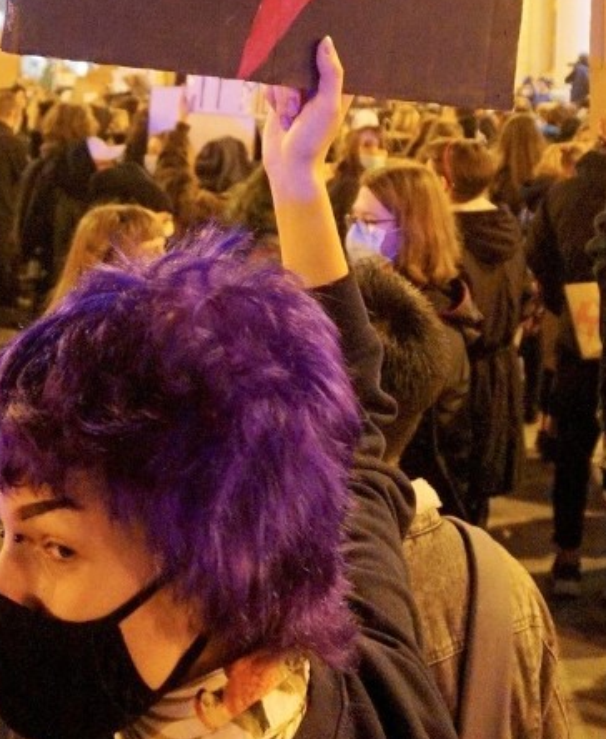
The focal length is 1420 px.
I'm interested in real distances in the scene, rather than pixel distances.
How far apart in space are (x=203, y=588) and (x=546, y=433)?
6.83m

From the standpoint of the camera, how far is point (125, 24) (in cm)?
208

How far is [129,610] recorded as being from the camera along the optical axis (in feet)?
3.84

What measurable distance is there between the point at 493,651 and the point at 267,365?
90cm

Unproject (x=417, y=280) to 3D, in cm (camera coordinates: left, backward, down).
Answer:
(-34, -417, -26)

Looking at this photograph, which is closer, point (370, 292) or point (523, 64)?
point (370, 292)

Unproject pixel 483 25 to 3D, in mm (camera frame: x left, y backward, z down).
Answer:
(-299, -2312, -569)

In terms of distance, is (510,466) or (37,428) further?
(510,466)

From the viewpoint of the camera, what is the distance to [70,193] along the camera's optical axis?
885 cm

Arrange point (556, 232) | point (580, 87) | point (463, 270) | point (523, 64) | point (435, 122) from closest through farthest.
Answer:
point (463, 270)
point (556, 232)
point (435, 122)
point (580, 87)
point (523, 64)

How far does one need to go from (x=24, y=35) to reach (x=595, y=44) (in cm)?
278

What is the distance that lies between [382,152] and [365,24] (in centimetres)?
705

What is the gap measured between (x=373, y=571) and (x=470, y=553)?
1.48ft

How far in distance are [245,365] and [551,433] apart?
6512 millimetres

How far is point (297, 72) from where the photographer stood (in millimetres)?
2154

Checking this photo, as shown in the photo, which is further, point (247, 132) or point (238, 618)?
point (247, 132)

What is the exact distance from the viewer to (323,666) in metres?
1.27

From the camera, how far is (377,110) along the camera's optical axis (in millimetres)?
13352

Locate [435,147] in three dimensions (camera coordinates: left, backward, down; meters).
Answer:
(-0.58, -6.20, -0.98)

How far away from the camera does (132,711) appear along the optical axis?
118 cm

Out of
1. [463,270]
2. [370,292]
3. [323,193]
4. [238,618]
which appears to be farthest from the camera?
[463,270]

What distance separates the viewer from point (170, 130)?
30.9 ft

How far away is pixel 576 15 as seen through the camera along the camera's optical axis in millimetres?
32220
